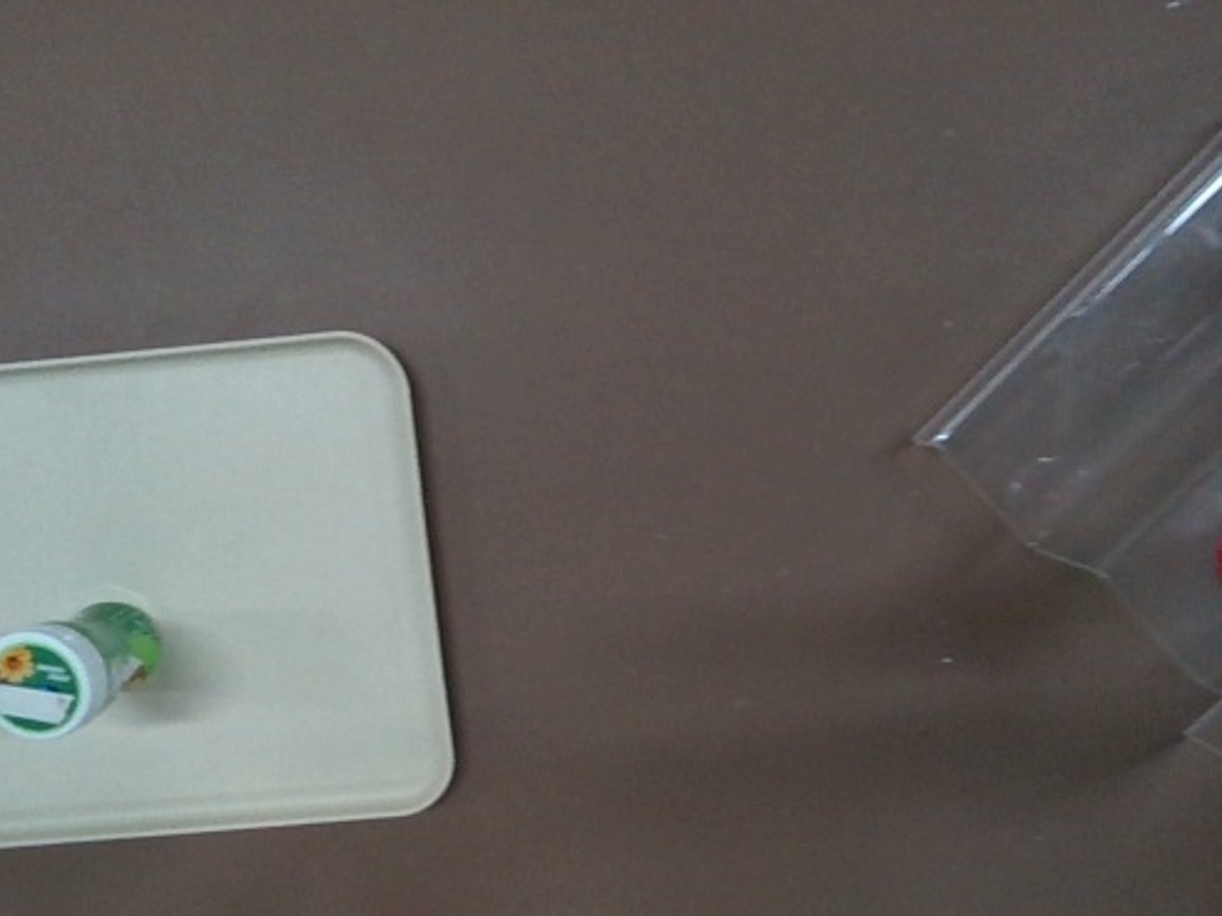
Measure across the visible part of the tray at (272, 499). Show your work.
True size ≈ 27.2 cm
Opposite edges: (78, 358), (123, 836)
Size in pixels = √((123 − 78)² + (836 − 358)²) = 480 px
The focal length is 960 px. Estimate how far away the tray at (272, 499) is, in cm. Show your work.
Depth = focal length × true size / size in pixels = 960 × 27.2 / 480 = 54.4 cm
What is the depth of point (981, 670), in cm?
53.9
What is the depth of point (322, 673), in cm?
53.9
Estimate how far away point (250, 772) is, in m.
0.551
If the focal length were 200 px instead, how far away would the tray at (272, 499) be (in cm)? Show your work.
Depth = focal length × true size / size in pixels = 200 × 27.2 / 480 = 11.3 cm
